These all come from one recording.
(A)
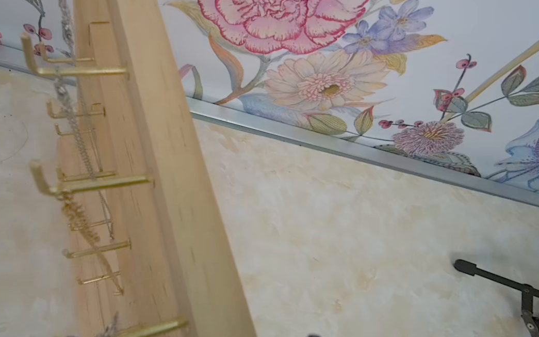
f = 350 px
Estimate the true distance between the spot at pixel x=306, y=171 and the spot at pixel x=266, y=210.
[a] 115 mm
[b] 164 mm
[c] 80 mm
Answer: c
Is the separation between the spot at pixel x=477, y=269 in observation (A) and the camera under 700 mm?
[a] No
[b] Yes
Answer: b
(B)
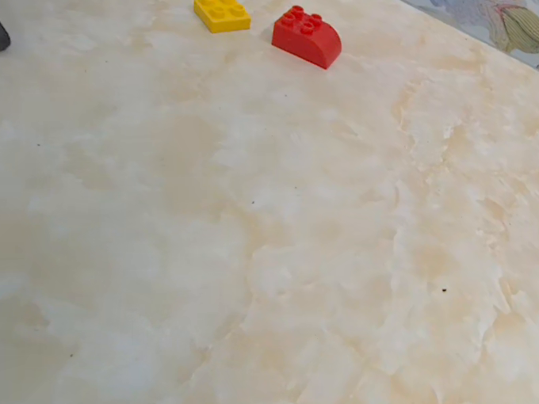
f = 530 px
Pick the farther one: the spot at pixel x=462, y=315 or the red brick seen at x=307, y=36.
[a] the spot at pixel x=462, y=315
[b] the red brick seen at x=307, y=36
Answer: b
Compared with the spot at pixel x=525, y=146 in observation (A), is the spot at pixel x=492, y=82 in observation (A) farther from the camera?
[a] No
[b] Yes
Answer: a
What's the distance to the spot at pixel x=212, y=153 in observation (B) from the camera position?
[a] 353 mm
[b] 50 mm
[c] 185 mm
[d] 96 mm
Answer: a
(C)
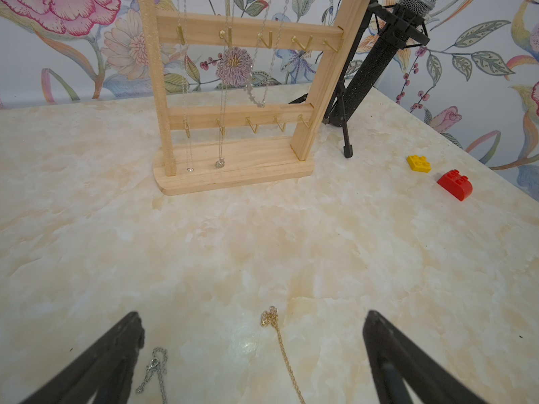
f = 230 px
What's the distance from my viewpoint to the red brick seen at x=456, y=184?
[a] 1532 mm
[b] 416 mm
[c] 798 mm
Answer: b
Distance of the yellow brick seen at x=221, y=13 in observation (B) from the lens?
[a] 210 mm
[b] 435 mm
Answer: b
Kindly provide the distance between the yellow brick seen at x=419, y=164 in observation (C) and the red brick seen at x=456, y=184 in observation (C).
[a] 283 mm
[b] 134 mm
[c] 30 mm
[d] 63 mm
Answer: d
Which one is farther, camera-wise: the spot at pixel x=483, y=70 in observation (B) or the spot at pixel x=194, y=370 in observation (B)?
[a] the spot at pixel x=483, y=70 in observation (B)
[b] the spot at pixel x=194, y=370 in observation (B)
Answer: a
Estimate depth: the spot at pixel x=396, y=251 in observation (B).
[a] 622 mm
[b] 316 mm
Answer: b
